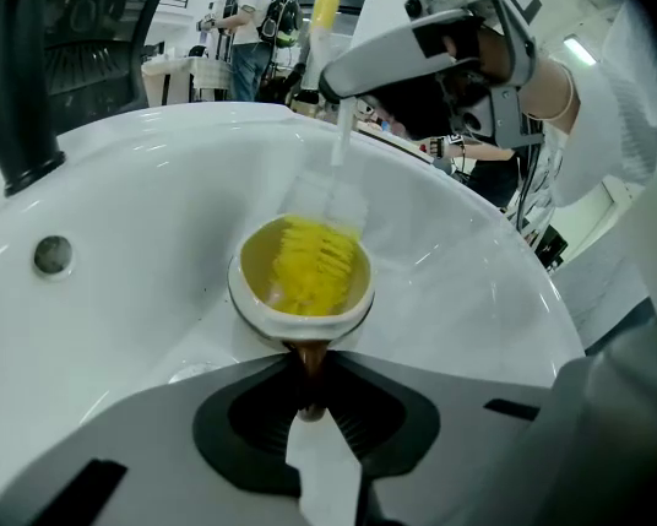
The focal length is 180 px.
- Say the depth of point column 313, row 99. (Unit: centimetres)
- 228.8cm.
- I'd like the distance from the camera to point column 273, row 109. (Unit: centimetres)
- 21.4cm.
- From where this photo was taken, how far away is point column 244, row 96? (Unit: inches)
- 45.2in.
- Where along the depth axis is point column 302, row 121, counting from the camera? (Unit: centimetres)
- 21.1cm.
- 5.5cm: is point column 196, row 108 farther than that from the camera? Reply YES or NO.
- YES.
